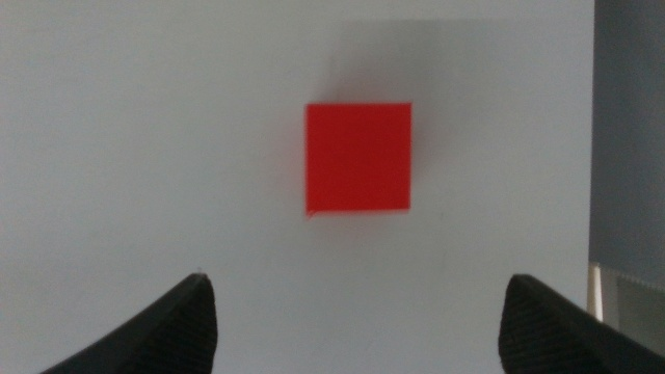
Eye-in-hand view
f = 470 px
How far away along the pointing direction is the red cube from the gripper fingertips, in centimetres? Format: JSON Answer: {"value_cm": 10.9}
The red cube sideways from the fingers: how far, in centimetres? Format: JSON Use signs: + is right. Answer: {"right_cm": 0.5}
